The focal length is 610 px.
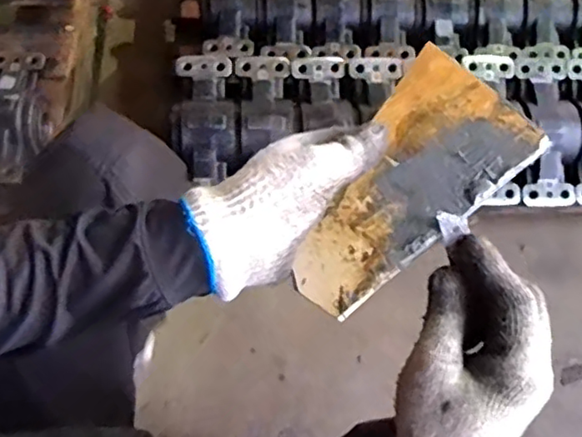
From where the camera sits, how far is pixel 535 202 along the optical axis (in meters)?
0.92

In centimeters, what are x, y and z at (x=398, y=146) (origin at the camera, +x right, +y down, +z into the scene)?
(7.2, -4.9, 41.1)

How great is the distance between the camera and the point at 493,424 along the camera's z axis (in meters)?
0.34

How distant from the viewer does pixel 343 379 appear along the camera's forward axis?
0.91 m

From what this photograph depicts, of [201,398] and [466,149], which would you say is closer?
[466,149]

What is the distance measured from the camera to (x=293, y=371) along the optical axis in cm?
93.5

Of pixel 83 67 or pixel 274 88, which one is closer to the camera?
pixel 274 88

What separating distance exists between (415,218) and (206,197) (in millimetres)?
133

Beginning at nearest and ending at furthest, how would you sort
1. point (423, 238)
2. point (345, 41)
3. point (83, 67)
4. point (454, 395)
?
point (454, 395), point (423, 238), point (345, 41), point (83, 67)

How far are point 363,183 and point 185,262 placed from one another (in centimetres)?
12.9

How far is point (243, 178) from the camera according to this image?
378mm

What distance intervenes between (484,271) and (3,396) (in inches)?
17.24

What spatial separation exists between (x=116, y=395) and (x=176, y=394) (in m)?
0.37

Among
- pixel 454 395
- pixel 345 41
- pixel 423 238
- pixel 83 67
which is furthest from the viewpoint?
pixel 83 67

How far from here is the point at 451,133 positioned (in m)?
0.40

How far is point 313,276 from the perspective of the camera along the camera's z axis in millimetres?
398

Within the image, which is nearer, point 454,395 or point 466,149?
point 454,395

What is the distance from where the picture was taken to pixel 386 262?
385 mm

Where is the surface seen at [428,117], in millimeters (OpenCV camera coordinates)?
(92, -68, 411)

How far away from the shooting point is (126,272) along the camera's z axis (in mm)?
375

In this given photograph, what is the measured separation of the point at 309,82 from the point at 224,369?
0.46 meters

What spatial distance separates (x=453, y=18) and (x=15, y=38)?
2.457 feet

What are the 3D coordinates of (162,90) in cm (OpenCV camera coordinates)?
(-24.3, -24.2, 116.3)
